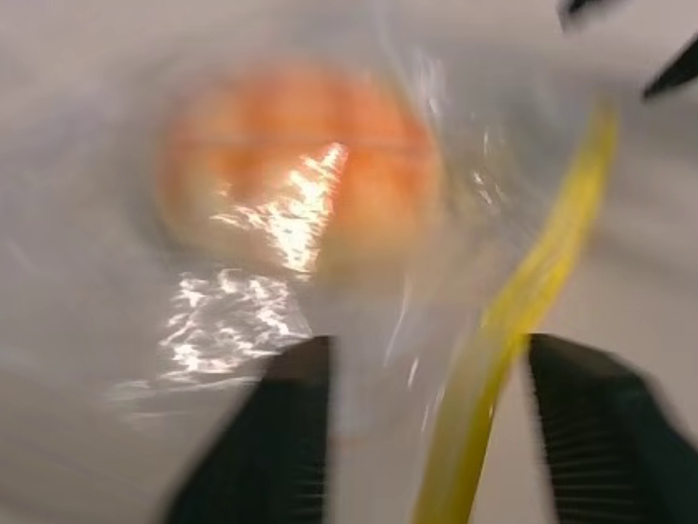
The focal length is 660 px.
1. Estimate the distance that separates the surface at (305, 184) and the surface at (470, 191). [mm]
about 66 mm
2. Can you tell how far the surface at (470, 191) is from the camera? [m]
about 0.241 m
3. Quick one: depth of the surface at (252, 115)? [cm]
about 22.5 cm
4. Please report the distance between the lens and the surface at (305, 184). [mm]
about 209 mm
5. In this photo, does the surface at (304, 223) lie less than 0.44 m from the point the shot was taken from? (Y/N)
Y
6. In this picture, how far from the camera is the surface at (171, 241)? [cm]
about 21.0 cm
